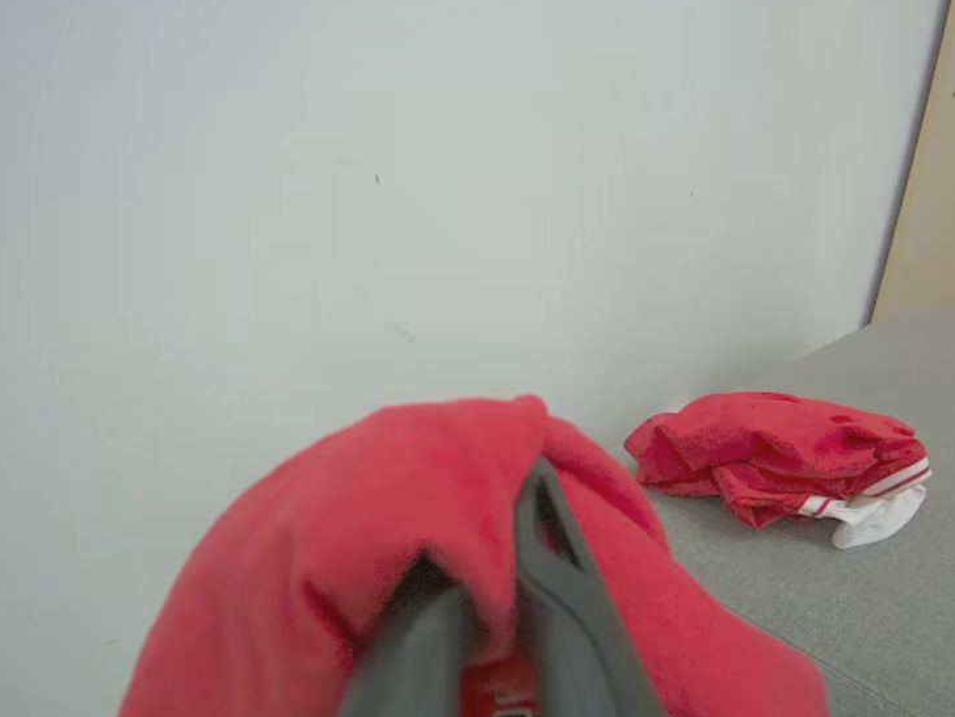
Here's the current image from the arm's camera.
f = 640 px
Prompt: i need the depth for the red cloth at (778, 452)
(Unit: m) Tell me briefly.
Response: Looking through the camera, the red cloth at (778, 452) is about 0.499 metres away.

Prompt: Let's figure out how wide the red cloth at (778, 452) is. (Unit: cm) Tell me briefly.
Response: To grasp the red cloth at (778, 452), the gripper must open about 10.4 centimetres.

